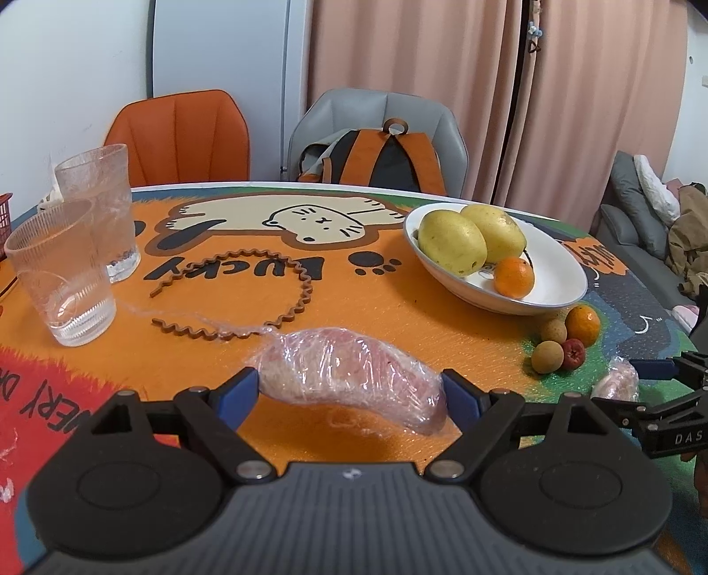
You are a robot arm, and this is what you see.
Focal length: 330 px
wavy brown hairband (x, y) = (248, 292)
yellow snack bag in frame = no
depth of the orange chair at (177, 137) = 84 centimetres
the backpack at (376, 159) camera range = 73 centimetres
